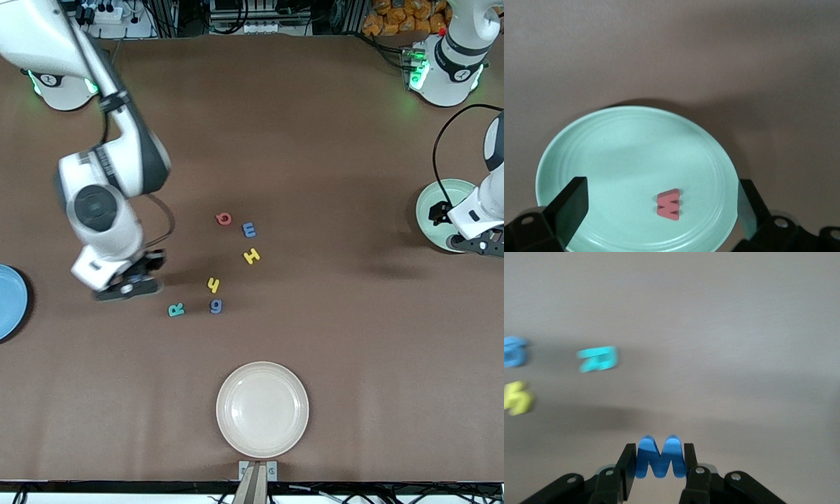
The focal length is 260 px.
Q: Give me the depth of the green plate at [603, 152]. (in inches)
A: 10.4
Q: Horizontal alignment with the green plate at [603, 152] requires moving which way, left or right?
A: left
